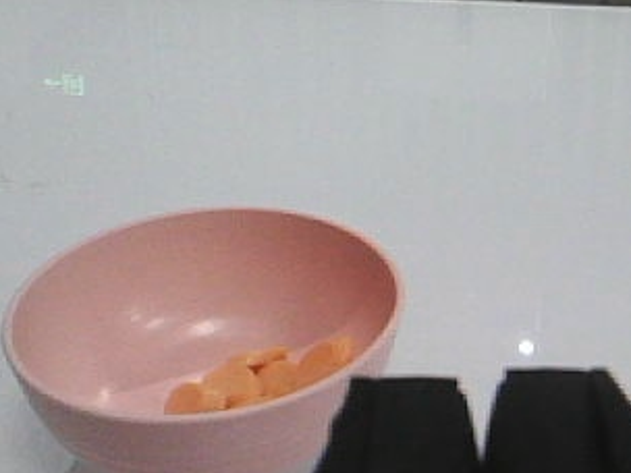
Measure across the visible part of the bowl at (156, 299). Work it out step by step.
Actual size ≈ 12.9 cm
Edge pixels: (34, 406), (400, 284)
Apparent size = √((400 − 34)² + (406 − 284)²) = 386 px
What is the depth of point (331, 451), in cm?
9.7
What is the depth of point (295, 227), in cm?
42.1
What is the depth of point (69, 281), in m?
0.379
